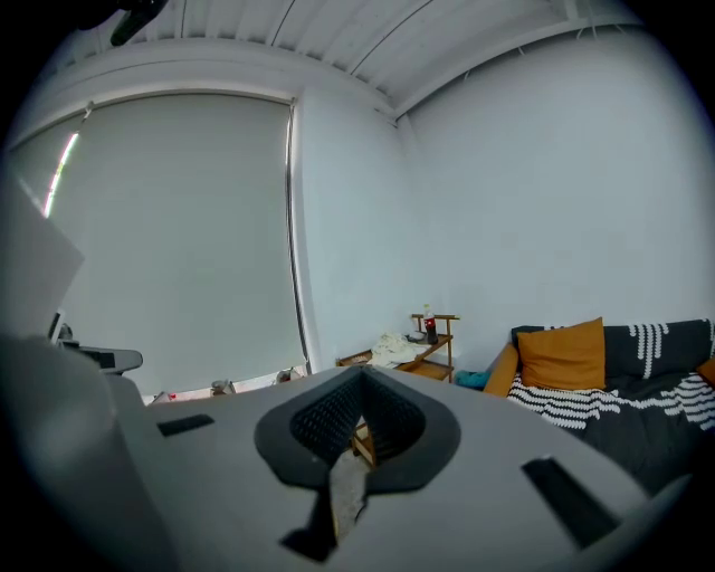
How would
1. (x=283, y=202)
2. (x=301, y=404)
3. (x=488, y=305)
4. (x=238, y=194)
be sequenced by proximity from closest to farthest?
(x=301, y=404) < (x=238, y=194) < (x=283, y=202) < (x=488, y=305)

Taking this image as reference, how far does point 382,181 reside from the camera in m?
1.18

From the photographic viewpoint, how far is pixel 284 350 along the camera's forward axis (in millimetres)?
874

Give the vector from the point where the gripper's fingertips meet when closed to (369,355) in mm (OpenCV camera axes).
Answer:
(51, 333, 769)

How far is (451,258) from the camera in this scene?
1291 millimetres

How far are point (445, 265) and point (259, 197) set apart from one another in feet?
4.70

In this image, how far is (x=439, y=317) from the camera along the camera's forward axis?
1000 millimetres

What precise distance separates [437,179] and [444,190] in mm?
133

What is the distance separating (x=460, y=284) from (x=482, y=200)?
0.68m

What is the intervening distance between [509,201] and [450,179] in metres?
0.52

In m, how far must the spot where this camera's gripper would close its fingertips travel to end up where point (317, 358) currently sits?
0.84

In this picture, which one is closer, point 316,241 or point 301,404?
point 301,404

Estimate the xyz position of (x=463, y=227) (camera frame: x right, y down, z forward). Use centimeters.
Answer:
(80.9, -45.5, 119.2)

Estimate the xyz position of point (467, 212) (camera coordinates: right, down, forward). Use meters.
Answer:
(0.837, -0.566, 1.149)

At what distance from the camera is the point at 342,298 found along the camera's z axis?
871 millimetres

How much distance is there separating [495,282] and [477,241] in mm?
329

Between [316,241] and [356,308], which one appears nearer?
[316,241]

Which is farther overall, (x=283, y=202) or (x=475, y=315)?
(x=475, y=315)

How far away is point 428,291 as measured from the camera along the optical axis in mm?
1354

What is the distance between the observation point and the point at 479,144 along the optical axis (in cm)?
96.9

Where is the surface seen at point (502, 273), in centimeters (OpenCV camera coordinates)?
(100.7, -8.2, 100.6)

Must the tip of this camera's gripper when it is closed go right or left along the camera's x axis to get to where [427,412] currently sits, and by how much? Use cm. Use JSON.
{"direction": "right", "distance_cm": 3.3}

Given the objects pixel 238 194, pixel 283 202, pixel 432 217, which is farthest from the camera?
pixel 432 217

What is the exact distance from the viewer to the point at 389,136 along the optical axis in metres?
1.33

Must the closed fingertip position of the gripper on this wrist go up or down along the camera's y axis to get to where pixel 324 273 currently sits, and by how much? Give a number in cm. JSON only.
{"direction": "up", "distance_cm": 11.0}

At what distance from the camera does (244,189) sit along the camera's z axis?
77.8 centimetres

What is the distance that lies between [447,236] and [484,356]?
1019 mm
